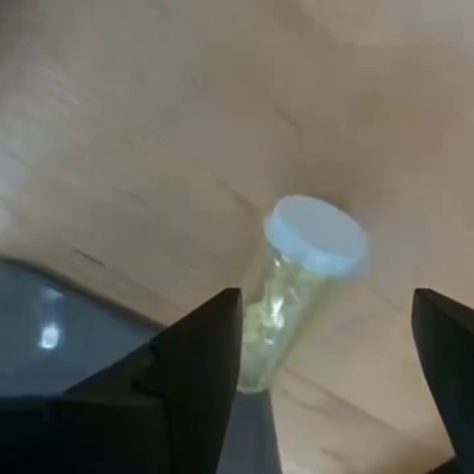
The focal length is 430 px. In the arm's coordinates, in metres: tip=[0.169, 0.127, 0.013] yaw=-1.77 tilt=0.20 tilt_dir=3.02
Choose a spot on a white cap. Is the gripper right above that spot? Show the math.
White cap: pixel (314, 232)
Where the gripper would land: (328, 261)
Gap right in the picture ≈ -0.004 m
Gap up in the picture ≈ 0.008 m
Picture right, in the arm's axes = (cos(yaw), sin(yaw)) = (cos(-1.77), sin(-1.77)) = (-0.198, -0.980)
Picture up, in the arm's axes = (-sin(yaw), cos(yaw)) = (0.980, -0.198)
Move = gap right × picture right + gap up × picture up = -0.004 × (-0.198, -0.980) + 0.008 × (0.980, -0.198) = (0.009, 0.002) m
New position = tip + move = (0.169, 0.127) + (0.009, 0.002) = (0.178, 0.129) m
Distance to move = √(0.009² + 0.002²) = 0.009 m
Lined up (within 0.02 m)? 0.009 < 0.02, so yes
